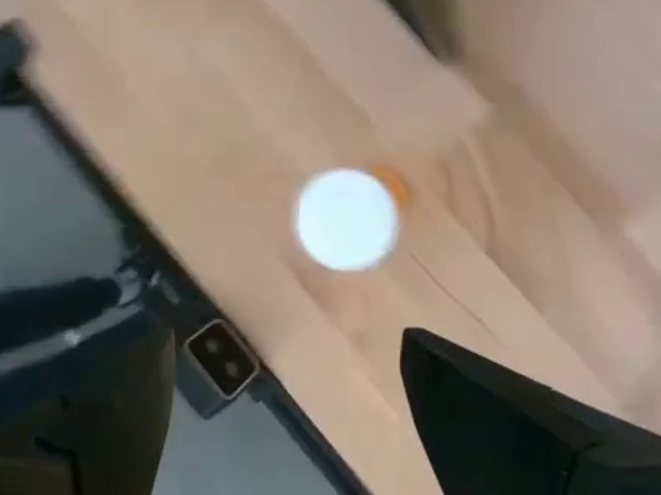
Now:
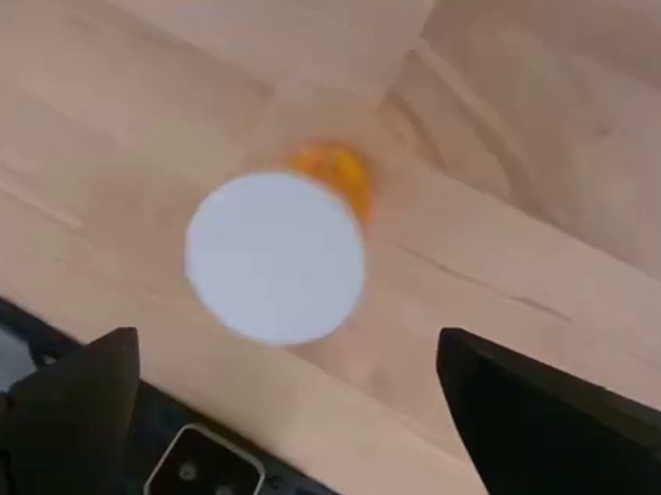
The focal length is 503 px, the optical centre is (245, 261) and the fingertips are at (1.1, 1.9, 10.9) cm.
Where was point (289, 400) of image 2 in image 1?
[292, 328]
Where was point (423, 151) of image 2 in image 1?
[446, 197]
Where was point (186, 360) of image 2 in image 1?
[234, 276]
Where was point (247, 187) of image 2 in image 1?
[352, 176]
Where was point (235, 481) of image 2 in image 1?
[239, 364]
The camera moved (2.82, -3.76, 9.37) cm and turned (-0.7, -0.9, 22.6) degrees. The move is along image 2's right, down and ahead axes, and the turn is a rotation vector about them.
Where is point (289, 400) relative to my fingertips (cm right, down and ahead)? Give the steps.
Same point in image 1: (292, 328)
Lens distortion: small
With the camera's turn undone = (292, 328) rotated by (0.7, 0.9, -22.6) degrees = (321, 297)
Disparity in y = 297 - 400 = -103 px
Pixels from centre = 297 - 261 = 36 px
Depth = (focal length · move down - pixels from centre · move ahead) / disparity = (503 · (-3.76) - 36 · 9.37) / (-103) = (-1891.28 - 337.32) / (-103) = -2228.6 / (-103) = 21.6 cm
Right of the camera = (x - centre x) · depth / focal length = (289 - 245) · 21.6 / 503 = 1.9 cm
Down from the camera = (y - centre y) · depth / focal length = (400 - 261) · 21.6 / 503 = 6.0 cm
From the fingertips = (right, down, depth) - fingertips = (1.9, 6.0, 21.6) - (1.1, 1.9, 10.9) = (0.8, 4.1, 10.7) cm
Between the fingers? no
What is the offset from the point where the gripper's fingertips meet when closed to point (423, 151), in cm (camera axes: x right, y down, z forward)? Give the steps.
Same point in image 1: (446, 197)
Lens distortion: small
With the camera's turn undone = (446, 197) rotated by (0.7, 0.9, -22.6) degrees = (414, 116)
Disparity in y = 116 - 151 = -35 px
Pixels from centre = 116 - 261 = -145 px
Depth = (focal length · move down - pixels from centre · move ahead) / disparity = (503 · (-3.76) - (-145) · 9.37) / (-35) = (-1891.28 - (-1358.65)) / (-35) = -532.63 / (-35) = 15.2 cm
Right of the camera = (x - centre x) · depth / focal length = (423 - 245) · 15.2 / 503 = 5.4 cm
Down from the camera = (y - centre y) · depth / focal length = (151 - 261) · 15.2 / 503 = -3.3 cm
From the fingertips = (right, down, depth) - fingertips = (5.4, -3.3, 15.2) - (1.1, 1.9, 10.9) = (4.3, -5.2, 4.3) cm
Between the fingers? no
